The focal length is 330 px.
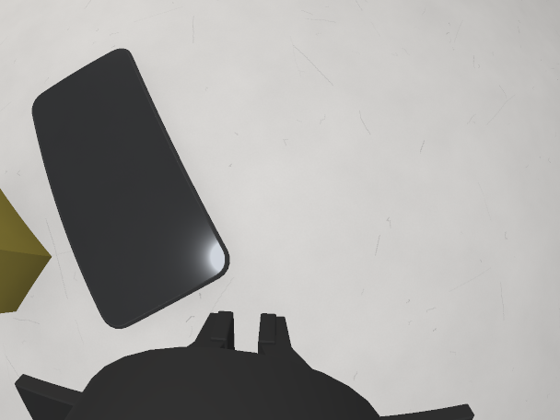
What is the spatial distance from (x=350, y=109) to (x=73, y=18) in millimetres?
209

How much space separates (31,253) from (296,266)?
0.136 meters

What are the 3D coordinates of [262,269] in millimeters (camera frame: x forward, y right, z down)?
(161, -8, 29)

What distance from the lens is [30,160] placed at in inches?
6.30

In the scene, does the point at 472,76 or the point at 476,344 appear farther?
the point at 472,76

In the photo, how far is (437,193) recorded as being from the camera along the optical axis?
0.178 meters

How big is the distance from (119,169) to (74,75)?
0.248ft

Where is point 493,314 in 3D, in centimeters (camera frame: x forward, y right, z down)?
(16.7, 13.1, 6.4)

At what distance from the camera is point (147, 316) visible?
0.145 metres

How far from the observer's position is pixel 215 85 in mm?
178

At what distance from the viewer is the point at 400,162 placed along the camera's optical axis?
0.588 feet

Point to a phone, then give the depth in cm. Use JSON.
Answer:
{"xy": [124, 192], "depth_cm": 15.4}

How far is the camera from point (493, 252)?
174 millimetres

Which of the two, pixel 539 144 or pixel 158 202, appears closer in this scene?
pixel 158 202

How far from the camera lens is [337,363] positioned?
155 mm

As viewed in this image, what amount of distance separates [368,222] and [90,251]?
14.5 centimetres

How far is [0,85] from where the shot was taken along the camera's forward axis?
167mm
